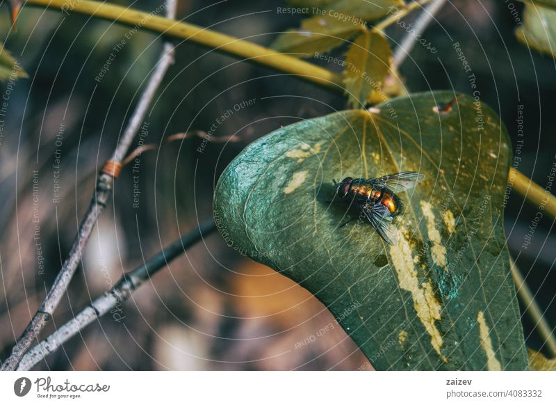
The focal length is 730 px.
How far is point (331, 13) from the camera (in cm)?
10.5
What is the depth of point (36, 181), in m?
0.133
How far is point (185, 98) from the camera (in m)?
0.138
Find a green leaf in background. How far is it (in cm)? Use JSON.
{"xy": [434, 228], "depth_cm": 9.5}
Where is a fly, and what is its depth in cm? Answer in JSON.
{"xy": [379, 199], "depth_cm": 9.5}
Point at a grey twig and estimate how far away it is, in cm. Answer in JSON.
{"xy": [113, 296], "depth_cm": 11.4}
